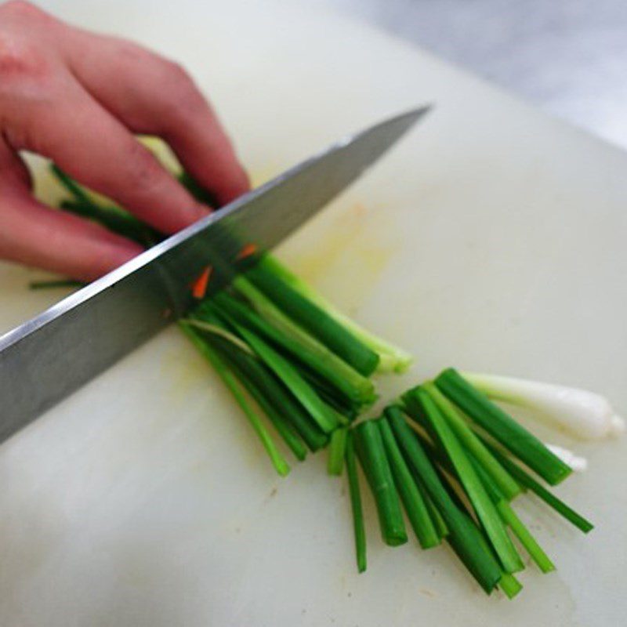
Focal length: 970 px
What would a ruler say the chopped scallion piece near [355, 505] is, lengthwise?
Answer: About 43 millimeters
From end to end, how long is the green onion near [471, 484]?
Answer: About 62 millimeters
